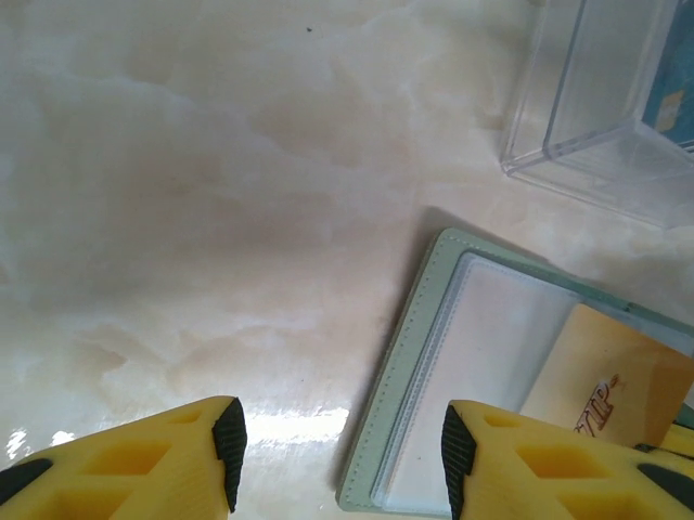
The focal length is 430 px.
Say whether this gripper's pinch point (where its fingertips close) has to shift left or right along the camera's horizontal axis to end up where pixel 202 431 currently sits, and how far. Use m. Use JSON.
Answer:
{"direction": "left", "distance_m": 0.024}

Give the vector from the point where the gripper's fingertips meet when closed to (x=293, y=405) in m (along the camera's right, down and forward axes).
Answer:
(-0.016, 0.013, 0.048)

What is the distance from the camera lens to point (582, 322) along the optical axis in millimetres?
167

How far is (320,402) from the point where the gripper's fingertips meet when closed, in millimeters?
53

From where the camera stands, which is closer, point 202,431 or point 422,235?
point 202,431

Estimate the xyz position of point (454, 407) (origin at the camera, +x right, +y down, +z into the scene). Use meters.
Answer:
(0.023, 0.029, 0.086)

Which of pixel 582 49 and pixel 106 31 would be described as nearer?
pixel 106 31

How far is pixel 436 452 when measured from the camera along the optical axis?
16.3 centimetres

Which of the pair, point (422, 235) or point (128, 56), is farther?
point (422, 235)

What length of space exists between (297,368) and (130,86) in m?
0.095

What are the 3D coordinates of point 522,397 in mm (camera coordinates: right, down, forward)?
(74, 55, 173)

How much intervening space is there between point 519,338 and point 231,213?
12.0 cm

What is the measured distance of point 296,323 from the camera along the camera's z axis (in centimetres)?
13.7

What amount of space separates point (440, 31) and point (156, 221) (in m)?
0.106

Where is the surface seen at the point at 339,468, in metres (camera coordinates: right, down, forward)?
(0.000, 0.073, 0.151)

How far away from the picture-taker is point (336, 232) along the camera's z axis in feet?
0.447

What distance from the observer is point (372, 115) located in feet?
0.438

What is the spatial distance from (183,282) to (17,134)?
5.5 centimetres

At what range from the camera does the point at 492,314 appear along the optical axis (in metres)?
0.161

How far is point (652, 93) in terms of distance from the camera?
0.169 meters

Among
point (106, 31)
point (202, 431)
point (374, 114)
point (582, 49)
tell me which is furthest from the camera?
point (582, 49)

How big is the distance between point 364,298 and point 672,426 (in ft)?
0.420

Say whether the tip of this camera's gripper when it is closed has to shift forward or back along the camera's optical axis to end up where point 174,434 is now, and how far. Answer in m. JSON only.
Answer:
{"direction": "back", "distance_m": 0.022}

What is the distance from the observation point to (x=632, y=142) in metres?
0.171

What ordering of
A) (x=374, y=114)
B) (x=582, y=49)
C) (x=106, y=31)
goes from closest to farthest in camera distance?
(x=106, y=31)
(x=374, y=114)
(x=582, y=49)

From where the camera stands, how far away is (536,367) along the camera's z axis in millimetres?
173

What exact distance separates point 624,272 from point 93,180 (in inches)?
7.90
